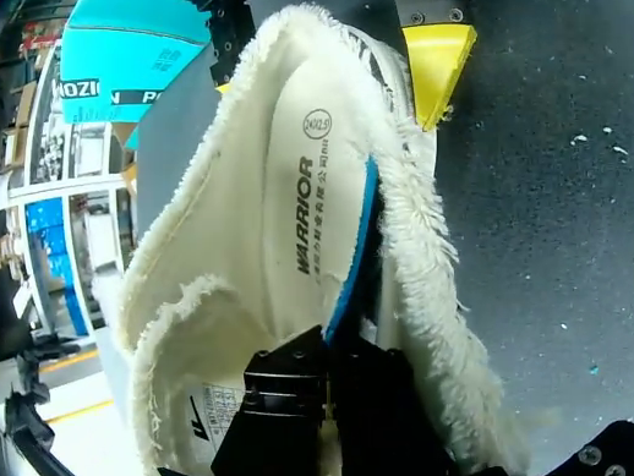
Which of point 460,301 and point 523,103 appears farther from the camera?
point 460,301

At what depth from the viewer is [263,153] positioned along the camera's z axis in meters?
0.109

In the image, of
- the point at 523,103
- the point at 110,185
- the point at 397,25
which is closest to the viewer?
the point at 523,103

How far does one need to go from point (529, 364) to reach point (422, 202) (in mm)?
90

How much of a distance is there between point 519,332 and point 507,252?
1.41 inches

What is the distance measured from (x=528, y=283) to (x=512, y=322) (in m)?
0.018

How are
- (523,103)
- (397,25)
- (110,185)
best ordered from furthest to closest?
(110,185)
(397,25)
(523,103)

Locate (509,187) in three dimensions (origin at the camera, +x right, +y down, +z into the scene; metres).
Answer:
(0.071, -0.019, 0.075)

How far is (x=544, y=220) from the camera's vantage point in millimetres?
68

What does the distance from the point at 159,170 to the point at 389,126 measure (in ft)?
0.961

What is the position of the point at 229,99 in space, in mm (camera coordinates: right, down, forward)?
(-36, -56, 90)

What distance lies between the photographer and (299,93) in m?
0.094

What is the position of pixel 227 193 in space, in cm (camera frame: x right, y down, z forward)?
(-3.7, -1.8, 10.2)

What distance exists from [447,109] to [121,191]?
7.765 ft

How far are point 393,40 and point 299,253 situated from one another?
4.22 inches

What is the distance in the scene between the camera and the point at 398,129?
7.4 centimetres

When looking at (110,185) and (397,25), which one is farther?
(110,185)

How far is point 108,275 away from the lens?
153.2 centimetres

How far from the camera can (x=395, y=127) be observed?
0.074 m

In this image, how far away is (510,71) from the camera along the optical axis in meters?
0.063

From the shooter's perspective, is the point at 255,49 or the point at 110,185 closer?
the point at 255,49

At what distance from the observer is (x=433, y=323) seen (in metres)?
0.069

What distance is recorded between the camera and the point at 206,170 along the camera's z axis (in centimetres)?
9.1
